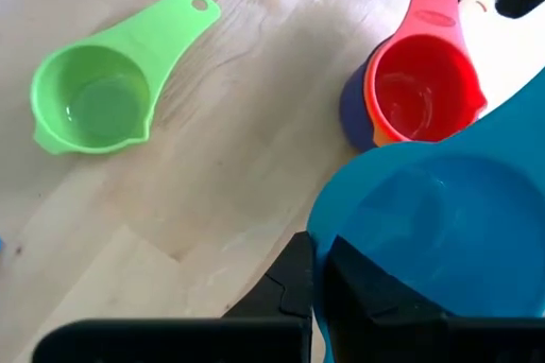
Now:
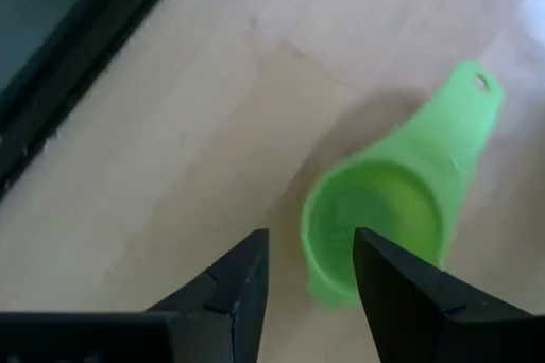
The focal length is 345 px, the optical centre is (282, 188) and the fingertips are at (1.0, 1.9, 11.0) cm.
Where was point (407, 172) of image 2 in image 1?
[124, 58]
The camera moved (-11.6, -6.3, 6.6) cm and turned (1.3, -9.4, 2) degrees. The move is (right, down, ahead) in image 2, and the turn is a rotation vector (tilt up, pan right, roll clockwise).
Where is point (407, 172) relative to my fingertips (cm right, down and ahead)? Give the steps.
Same point in image 1: (124, 58)
Lens distortion: small
Corrected for the turn = (124, 58) rotated by (-1.3, 9.4, -2) degrees = (185, 78)
Shift in x = 185 - 407 = -222 px
Pixels from centre = 185 - 282 = -97 px
Depth = (focal length × move right - pixels from centre × move ahead) / shift = (345 × (-11.6) - (-97) × 6.6) / (-222) = (-4002 - (-640.2)) / (-222) = -3361.8 / (-222) = 15.1 cm
Right of the camera = (x - centre x) × depth / focal length = (407 - 282) × 15.1 / 345 = 5.5 cm
Down from the camera = (y - centre y) × depth / focal length = (172 - 188) × 15.1 / 345 = -0.7 cm
Offset = (right, down, depth) - fingertips = (5.5, -0.7, 15.1) - (1.0, 1.9, 11.0) = (4.5, -2.6, 4.1) cm
Between the fingers? no
